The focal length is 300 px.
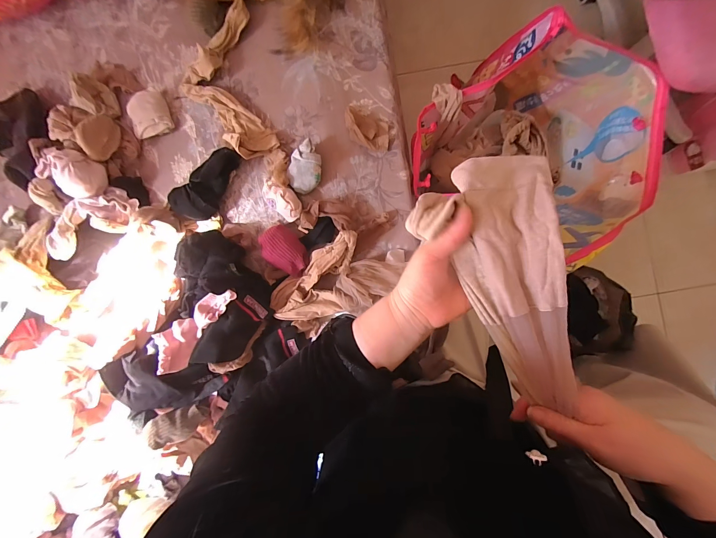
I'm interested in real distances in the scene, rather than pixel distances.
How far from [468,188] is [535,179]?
0.06 meters

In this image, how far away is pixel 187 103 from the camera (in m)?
0.55

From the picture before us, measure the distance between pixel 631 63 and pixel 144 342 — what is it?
3.263 ft

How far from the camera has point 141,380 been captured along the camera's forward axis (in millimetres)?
436

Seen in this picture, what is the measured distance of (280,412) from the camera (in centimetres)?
30.4

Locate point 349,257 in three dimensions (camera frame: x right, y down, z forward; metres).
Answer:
(-0.015, -0.019, 0.512)

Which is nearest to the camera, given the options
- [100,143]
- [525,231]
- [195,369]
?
[525,231]

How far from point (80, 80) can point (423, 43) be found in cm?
107.9

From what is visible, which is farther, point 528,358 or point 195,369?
point 195,369

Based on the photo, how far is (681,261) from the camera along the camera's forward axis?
1.02 meters

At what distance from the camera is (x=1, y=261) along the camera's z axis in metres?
0.47

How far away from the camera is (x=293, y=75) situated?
0.54 metres

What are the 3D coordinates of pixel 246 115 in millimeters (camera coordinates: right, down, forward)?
(-197, -271, 533)

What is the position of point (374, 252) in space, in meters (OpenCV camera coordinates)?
(0.031, -0.031, 0.547)

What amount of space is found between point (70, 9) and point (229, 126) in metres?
0.40

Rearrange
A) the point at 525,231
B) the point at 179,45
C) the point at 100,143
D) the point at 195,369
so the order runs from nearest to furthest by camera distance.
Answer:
the point at 525,231 < the point at 195,369 < the point at 100,143 < the point at 179,45

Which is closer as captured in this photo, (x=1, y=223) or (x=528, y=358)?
(x=528, y=358)

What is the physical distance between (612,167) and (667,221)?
0.67 m

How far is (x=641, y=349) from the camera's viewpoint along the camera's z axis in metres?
0.70

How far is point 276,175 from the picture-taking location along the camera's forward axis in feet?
1.65

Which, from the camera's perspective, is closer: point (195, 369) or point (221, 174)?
point (195, 369)

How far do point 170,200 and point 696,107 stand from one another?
4.275 feet

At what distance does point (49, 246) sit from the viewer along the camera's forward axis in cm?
47.6
